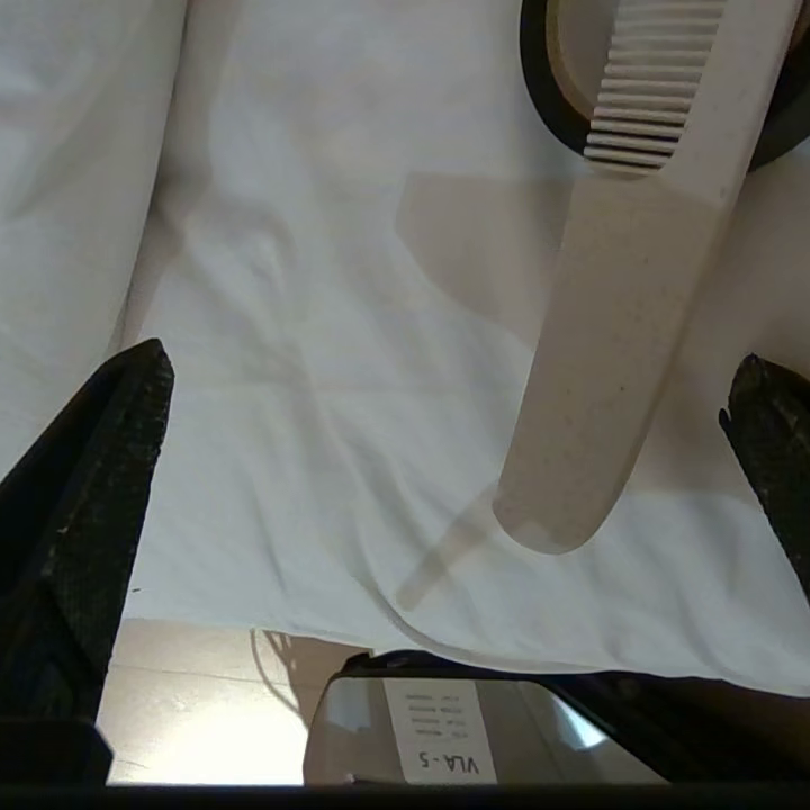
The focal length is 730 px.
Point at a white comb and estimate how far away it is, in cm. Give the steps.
Location: (698, 48)
Edge pixels: (563, 242), (698, 284)
Size in pixels = sqrt((698 - 563)**2 + (284 - 242)**2) = 141 px
Real size ~ 2.3 cm
Depth = focal length * real size / size in pixels = 730 * 2.3 / 141 = 11.9 cm
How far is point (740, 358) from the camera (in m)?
0.131
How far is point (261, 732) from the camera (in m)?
1.251
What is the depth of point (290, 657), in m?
1.161
